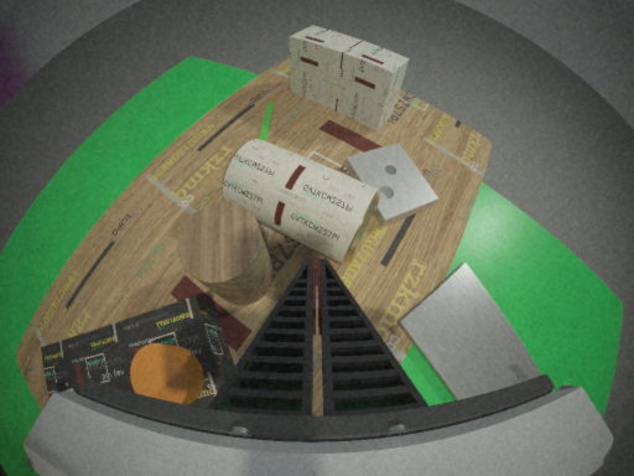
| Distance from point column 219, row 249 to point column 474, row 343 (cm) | 22.4 |
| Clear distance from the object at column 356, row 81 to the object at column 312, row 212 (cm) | 11.5 |
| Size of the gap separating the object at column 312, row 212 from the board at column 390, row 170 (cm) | 0.9 |
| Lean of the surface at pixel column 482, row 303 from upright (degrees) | 90 |
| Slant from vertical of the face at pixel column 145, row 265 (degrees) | 90 |
